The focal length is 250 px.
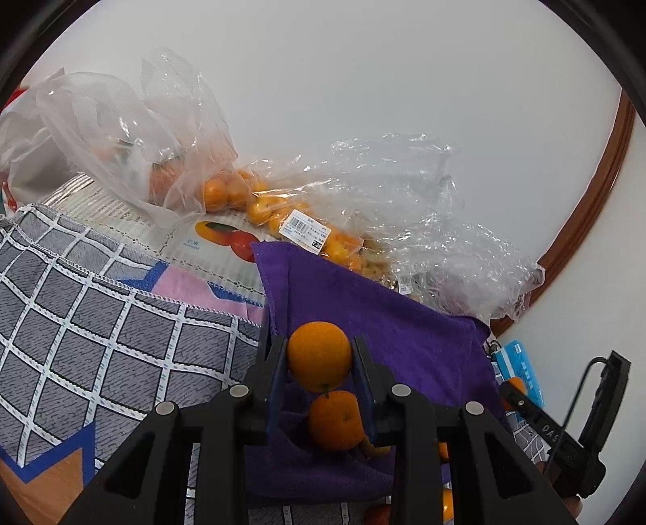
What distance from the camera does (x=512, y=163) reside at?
1.075ft

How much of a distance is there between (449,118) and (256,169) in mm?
305

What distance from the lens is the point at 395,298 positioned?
283mm

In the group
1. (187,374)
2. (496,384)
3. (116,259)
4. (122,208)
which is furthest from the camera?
(496,384)

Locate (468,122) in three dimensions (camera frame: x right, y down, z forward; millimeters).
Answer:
(243, -257, 287)

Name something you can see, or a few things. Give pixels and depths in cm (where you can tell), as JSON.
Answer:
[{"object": "grey checked cloth", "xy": [101, 306]}, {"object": "purple towel", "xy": [363, 306], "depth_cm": 27.0}]

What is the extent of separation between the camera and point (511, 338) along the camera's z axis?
1.792 ft

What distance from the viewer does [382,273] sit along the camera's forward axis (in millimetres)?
320

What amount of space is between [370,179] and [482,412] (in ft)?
0.963

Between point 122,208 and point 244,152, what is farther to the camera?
point 244,152

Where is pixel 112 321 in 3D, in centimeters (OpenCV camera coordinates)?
(-13.9, 2.8, 12.3)

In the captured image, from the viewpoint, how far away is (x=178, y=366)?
132 millimetres

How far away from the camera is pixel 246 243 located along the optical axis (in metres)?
0.261

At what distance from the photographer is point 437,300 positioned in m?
0.346

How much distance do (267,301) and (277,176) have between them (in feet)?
0.611

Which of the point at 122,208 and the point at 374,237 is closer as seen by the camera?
the point at 122,208

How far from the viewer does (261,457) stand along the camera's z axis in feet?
0.303

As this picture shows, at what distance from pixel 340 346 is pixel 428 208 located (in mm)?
306
